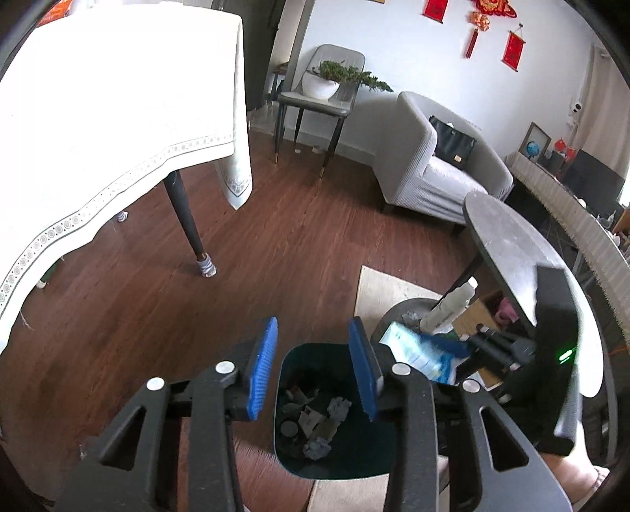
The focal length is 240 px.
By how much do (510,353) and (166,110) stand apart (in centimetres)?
48.2

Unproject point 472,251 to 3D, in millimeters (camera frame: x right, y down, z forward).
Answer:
(974, -56, 1252)

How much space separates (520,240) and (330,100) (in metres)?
1.328

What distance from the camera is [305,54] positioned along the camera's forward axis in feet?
3.996

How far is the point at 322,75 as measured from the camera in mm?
1008

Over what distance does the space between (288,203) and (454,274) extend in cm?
88.6

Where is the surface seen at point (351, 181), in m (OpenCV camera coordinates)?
(0.232, -0.488, 1.426)

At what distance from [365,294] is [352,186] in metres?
0.787

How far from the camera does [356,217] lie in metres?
1.163

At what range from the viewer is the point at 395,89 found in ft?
4.115

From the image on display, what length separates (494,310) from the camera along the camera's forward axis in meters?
0.333

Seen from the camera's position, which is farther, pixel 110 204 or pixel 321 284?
pixel 321 284

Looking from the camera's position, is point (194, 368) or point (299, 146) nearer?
point (194, 368)

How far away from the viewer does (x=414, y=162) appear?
94.4 cm

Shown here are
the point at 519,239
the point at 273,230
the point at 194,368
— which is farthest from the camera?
the point at 273,230

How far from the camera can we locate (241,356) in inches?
3.48

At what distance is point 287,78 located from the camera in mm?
1379

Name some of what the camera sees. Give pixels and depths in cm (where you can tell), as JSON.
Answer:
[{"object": "white cloth", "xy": [99, 130]}, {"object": "beige rug", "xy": [390, 290], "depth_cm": 88.1}, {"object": "dark leg", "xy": [189, 227], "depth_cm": 57.1}, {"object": "dark teal trash bin", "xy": [378, 459]}, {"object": "round grey table", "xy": [524, 272]}]
